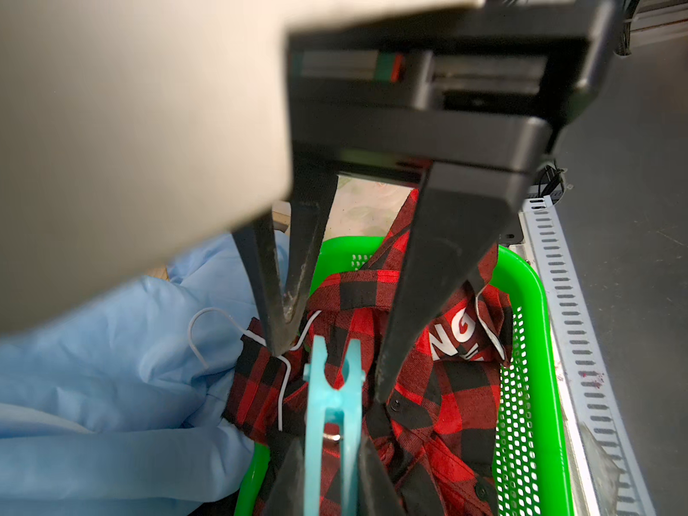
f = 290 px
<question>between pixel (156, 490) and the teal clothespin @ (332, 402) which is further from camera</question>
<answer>pixel (156, 490)</answer>
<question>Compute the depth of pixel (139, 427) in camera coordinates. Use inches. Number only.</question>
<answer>7.8</answer>
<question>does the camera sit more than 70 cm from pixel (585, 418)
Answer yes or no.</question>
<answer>No</answer>
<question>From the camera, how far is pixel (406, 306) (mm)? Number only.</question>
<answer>83</answer>
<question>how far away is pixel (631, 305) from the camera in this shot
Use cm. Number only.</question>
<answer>35.9</answer>
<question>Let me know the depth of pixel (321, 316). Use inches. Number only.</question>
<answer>11.9</answer>
